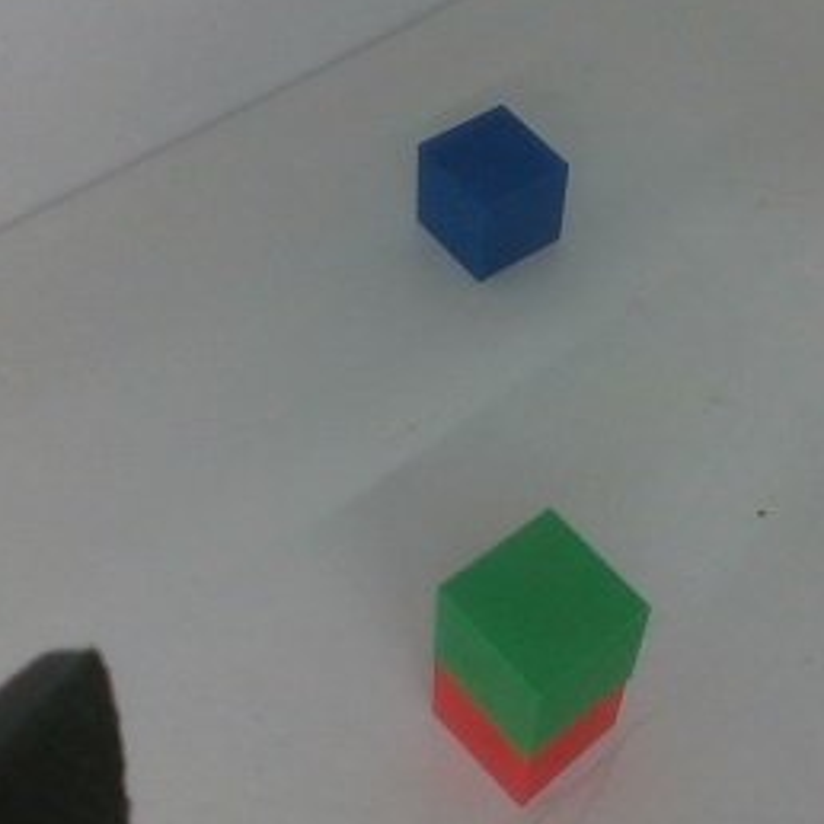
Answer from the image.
**Question:** How far does the green cube at 547,602 sit from the blue cube at 490,186?
**Answer:** Best guess: 259mm.

**Question:** the depth at the red cube at 480,736?
**Answer:** Maybe 532mm.

**Question:** Would a 100mm slot accommodate the blue cube at 490,186 widthwise?
**Answer:** yes

**Question:** Estimate the distance from the camera to the green cube at 547,602.
**Answer:** Roughly 483mm from the viewpoint.

